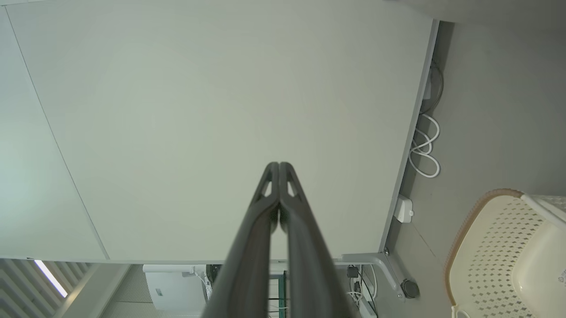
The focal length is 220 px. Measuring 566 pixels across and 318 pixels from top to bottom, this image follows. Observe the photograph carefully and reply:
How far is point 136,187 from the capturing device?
74.3 cm

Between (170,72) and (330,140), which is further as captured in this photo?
(330,140)

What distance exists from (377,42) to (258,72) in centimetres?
33.4

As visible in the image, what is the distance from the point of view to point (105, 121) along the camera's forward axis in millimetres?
640

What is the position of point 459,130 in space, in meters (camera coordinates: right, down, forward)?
(0.492, -0.073, 0.576)

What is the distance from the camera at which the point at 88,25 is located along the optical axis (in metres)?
0.53

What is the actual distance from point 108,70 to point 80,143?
27.2 centimetres

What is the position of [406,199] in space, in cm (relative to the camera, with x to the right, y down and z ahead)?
(48.0, 16.1, 81.7)

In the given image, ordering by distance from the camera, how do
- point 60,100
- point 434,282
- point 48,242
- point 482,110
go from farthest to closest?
point 48,242
point 434,282
point 60,100
point 482,110

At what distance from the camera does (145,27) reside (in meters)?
0.54

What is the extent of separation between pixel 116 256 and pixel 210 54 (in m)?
0.92

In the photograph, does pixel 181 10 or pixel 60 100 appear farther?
pixel 60 100

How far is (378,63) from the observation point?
0.59 metres

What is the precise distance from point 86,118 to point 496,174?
111.2cm

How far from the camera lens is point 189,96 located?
0.62 m

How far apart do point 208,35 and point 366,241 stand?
0.93 m

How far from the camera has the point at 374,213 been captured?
82.4 centimetres

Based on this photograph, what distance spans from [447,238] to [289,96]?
633 millimetres

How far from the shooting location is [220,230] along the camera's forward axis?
838 millimetres

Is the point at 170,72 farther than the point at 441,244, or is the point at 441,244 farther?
the point at 441,244

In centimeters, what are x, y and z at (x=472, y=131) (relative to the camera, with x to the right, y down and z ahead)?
(49.3, -6.6, 53.5)

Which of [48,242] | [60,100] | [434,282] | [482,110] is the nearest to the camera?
[482,110]

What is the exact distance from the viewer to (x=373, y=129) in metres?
0.68
